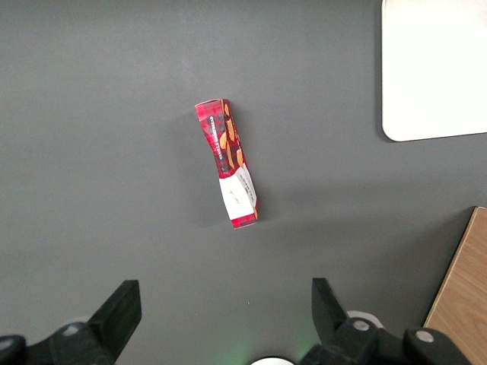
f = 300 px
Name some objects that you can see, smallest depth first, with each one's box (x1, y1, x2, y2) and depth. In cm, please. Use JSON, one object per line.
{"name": "red snack packet", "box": [195, 99, 258, 228], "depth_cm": 46.5}
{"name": "white rectangular board", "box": [382, 0, 487, 141], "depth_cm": 51.5}
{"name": "brown wooden board", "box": [425, 208, 487, 364], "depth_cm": 56.7}

